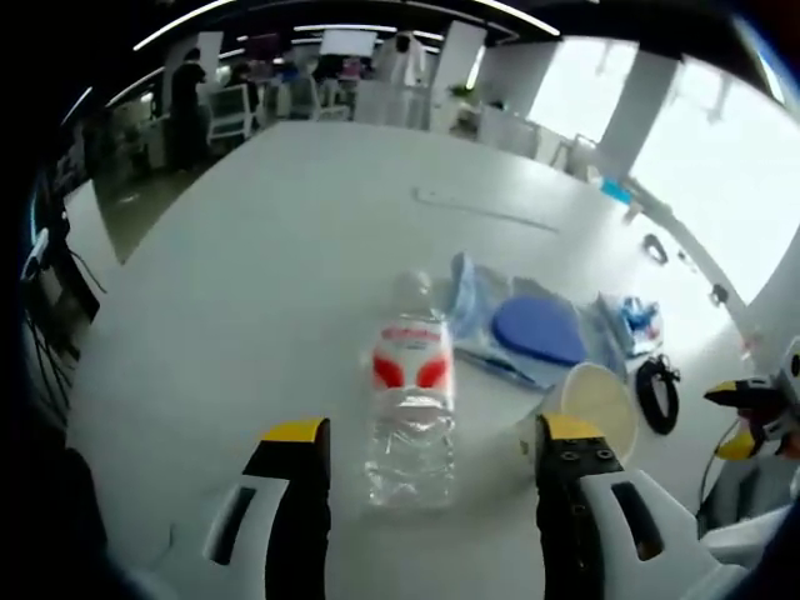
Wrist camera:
To fit around the bottle, the fingers should spread 4.5 cm.
The range from the camera to the bottle is 15.6 cm.
